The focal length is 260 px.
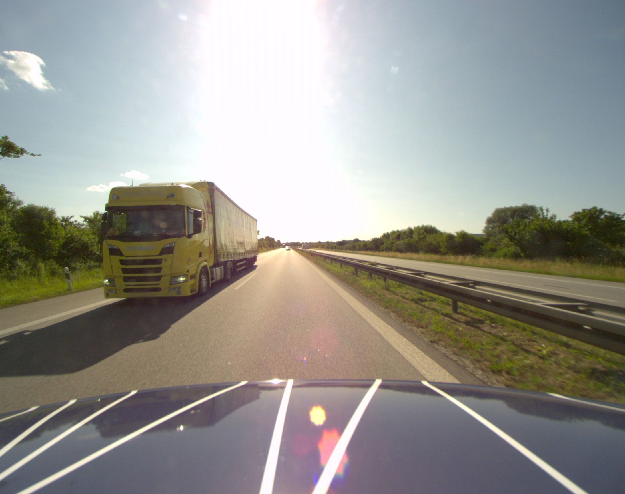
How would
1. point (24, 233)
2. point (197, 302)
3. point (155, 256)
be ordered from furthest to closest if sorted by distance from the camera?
point (24, 233) → point (197, 302) → point (155, 256)

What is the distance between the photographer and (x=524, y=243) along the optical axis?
2917 cm

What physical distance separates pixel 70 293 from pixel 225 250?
6.15 meters

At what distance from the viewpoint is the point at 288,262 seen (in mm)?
25241

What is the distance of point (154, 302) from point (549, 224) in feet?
106

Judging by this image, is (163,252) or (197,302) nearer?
(163,252)

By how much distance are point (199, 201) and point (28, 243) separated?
10.9m

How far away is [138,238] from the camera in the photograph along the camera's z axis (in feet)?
26.0

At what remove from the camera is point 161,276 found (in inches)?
266

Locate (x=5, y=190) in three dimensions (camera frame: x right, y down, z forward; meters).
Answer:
(-17.42, -3.19, 13.25)

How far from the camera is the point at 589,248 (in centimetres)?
2476

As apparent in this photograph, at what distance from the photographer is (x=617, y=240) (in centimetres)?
6277

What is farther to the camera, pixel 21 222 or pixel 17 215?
pixel 17 215

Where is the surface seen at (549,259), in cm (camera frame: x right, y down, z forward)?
(2242, 122, 2703)

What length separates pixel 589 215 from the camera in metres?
64.4

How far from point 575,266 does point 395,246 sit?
40.9 meters

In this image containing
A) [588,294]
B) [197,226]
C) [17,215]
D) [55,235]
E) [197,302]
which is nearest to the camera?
[197,226]

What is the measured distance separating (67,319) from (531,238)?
1391 inches

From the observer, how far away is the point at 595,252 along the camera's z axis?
80.3 feet

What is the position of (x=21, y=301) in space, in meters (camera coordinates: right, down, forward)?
(-9.70, 1.82, 7.78)

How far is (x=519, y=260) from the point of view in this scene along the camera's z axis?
83.7 ft

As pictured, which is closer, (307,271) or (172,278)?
(172,278)

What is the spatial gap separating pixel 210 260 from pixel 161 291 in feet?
7.89
